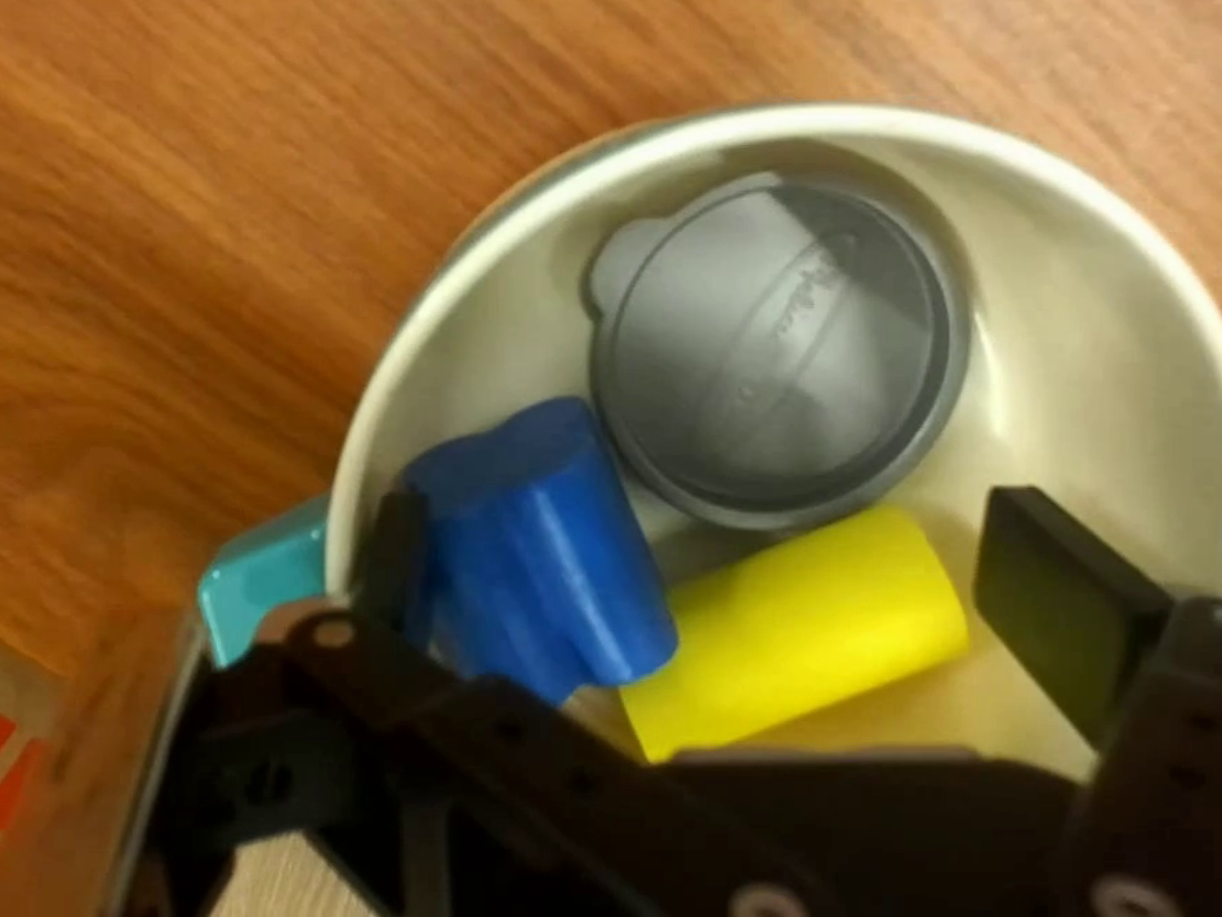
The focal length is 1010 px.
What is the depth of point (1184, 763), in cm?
8.6
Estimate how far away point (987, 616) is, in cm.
16.0
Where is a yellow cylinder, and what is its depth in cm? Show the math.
Position in the image: (826, 618)
Opposite edges: (622, 694), (943, 571)
Span in pixels = √((943 - 622)² + (694 - 571)²) = 344 px
True span ≈ 5.8 cm
Distance = focal length · true span / span in pixels = 1010 · 5.8 / 344 = 17.0 cm
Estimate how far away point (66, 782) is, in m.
0.090
